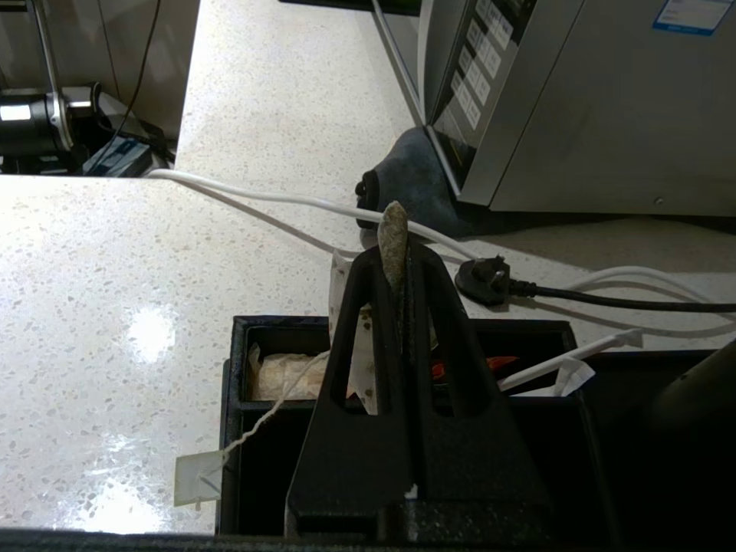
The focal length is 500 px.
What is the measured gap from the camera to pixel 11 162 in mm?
1094

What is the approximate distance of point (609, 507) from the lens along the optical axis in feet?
0.67

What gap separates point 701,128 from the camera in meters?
0.36

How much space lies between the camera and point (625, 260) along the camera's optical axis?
1.370ft

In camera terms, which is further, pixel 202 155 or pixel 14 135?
pixel 14 135

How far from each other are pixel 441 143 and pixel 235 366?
286 mm

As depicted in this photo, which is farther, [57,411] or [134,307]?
[134,307]

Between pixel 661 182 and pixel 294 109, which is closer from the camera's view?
pixel 661 182

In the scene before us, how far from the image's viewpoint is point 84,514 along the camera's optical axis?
23.1cm

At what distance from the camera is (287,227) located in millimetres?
380

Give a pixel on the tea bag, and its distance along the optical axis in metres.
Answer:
(393, 238), 0.116 metres

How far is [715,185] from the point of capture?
0.41 meters

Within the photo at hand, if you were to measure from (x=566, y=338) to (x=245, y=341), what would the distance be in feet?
0.49

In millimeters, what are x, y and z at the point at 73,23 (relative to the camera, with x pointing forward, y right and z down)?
(1197, -727, -624)

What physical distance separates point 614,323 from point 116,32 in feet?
4.45

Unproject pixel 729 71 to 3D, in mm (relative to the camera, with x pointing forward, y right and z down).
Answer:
(334, 240, -136)

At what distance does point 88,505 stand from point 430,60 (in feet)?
1.21

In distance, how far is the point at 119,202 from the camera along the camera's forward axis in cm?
37.1
